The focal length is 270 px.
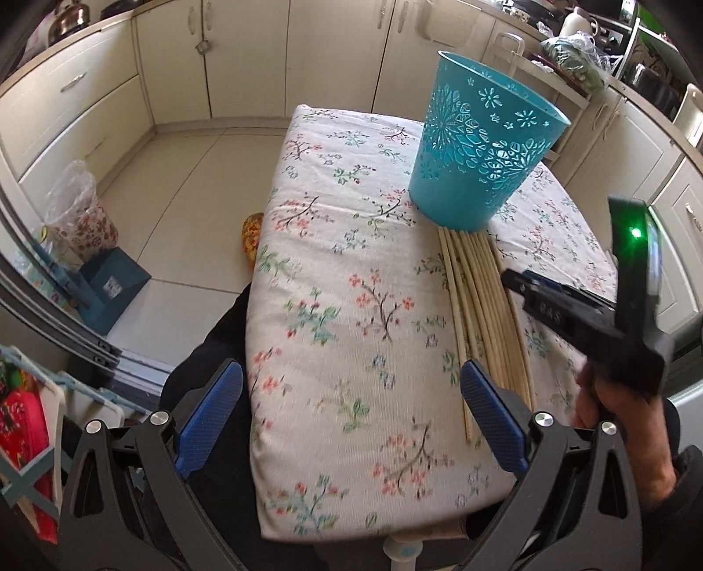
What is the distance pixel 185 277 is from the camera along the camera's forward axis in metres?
0.676

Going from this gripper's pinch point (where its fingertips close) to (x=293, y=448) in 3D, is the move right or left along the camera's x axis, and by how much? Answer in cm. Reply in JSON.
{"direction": "left", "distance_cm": 3.5}

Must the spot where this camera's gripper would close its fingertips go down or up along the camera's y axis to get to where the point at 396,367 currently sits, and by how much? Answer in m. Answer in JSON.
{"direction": "down", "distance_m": 0.022}

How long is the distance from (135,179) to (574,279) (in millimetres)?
1479

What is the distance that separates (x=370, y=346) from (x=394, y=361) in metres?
0.020

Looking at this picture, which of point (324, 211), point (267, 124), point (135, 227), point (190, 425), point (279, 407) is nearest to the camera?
point (190, 425)

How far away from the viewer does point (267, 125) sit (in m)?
1.054

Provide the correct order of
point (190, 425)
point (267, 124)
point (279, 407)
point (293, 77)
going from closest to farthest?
point (190, 425)
point (279, 407)
point (293, 77)
point (267, 124)

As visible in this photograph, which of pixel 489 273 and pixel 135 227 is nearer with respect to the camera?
pixel 489 273

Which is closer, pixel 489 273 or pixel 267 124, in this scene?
pixel 489 273

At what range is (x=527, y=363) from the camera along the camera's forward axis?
0.608ft

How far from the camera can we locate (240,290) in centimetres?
66.9

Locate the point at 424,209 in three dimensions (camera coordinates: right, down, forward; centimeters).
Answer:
(7.7, -7.8, 26.2)

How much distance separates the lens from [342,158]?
0.290 m

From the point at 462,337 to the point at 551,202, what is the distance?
29.3cm

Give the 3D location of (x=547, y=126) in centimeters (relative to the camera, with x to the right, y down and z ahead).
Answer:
(14.7, -11.8, 13.4)

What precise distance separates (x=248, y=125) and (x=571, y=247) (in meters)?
1.301

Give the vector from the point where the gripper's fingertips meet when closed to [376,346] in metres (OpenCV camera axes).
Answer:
(0.019, 0.008, 0.056)

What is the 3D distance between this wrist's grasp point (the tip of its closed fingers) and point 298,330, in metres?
0.066

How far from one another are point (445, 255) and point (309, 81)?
104.1 cm

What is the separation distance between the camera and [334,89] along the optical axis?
34.99 inches

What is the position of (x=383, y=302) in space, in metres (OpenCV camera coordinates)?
(0.026, 0.013, 0.205)

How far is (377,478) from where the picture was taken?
0.456 feet

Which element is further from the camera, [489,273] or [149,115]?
[149,115]

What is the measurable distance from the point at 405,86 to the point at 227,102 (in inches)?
30.40

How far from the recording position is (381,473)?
0.463 feet

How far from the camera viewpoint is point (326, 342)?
18.4 cm
